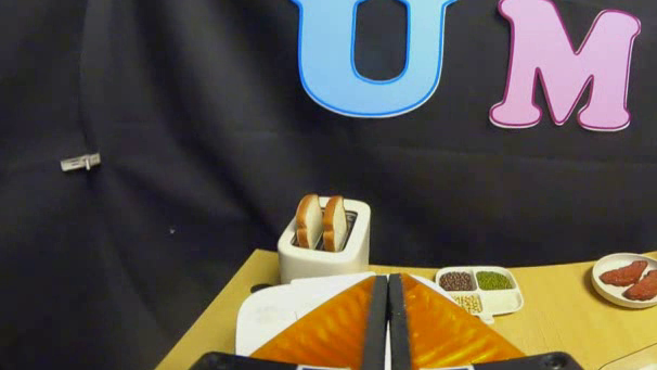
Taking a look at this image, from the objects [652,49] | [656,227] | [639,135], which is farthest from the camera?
[656,227]

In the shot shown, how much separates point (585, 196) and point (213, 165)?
32.38 inches

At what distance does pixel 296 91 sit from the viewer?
2.118 feet

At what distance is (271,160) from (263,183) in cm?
6.4

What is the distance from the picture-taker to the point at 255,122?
2.240 ft

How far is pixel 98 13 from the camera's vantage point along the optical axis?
1.915 ft

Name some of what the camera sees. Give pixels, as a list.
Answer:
- white rice cooker (279,307)

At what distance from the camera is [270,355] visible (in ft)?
0.317

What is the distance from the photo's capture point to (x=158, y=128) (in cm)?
71.4

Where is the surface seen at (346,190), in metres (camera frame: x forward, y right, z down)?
(0.717, 0.036, 0.013)

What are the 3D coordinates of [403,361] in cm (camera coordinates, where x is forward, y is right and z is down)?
(8.9, 1.9, 6.1)

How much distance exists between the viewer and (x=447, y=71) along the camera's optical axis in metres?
0.579

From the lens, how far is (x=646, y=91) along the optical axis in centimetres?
47.7

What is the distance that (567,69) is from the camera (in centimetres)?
51.6

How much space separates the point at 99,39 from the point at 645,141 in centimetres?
128.2

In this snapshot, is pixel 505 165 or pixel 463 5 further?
pixel 505 165

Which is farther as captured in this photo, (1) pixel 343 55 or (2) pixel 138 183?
(2) pixel 138 183

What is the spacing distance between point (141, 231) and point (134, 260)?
0.327 feet
